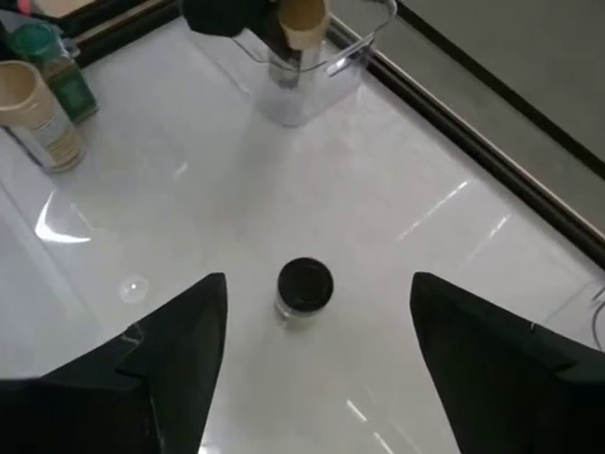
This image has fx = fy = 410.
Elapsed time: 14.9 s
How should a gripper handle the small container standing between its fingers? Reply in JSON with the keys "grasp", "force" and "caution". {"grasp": "close the fingers evenly on opposite sides", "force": "gentle but firm", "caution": "keep it upright and avoid tipping it over"}
Hey, which is nearer the camera, pixel 556,174 or pixel 127,348? pixel 127,348
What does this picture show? Two dark gripper fingers reach over a glossy white surface towards a small container with a black top, with other containers near the top of the view.
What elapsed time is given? The elapsed time is 14.9 s.
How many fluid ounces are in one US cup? 8 fluid ounces
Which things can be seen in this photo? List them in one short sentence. There is a small black-topped container, a tan-topped container, a green container, a clear plastic bin and two dark gripper fingers on or over a white surface.
